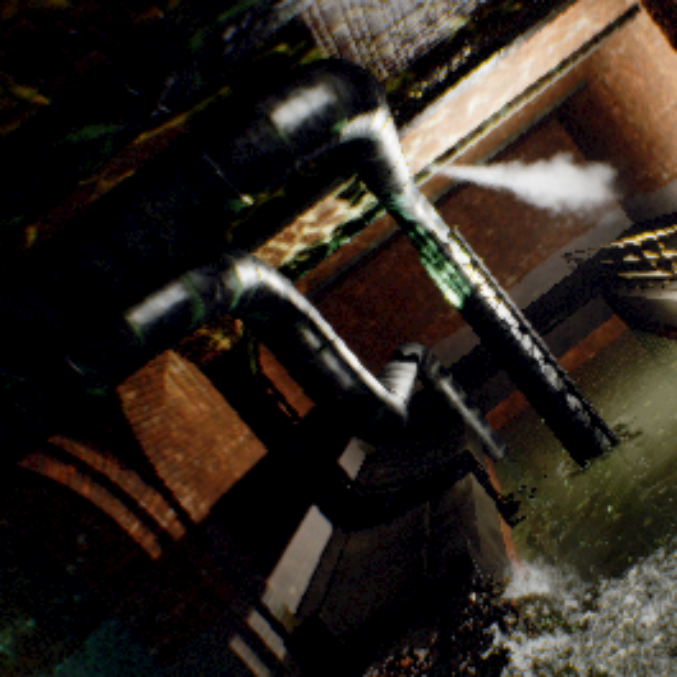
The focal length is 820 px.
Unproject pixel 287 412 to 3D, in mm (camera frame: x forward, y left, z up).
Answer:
(16188, 845, -1450)

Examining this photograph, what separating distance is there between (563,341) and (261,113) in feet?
54.2

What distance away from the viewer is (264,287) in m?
7.89

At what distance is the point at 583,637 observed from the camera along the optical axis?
39.3ft

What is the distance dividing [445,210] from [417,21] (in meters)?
16.2

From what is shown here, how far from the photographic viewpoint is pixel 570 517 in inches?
829

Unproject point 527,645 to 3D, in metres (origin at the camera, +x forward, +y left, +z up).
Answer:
(7.96, -1.92, -3.11)

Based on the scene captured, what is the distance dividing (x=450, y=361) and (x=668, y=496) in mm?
7343

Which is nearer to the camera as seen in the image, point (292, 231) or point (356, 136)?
point (356, 136)

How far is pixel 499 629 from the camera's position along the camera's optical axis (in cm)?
752

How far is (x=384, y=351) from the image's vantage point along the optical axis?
23839mm

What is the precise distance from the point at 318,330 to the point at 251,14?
4641 millimetres

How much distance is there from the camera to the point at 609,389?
2086cm

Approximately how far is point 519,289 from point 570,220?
248cm

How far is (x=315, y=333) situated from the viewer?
27.6ft

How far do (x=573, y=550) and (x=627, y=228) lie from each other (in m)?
9.77

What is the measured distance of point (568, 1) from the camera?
8443mm

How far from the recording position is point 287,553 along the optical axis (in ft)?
37.3

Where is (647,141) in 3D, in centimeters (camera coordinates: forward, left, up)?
(1685, -671, 426)
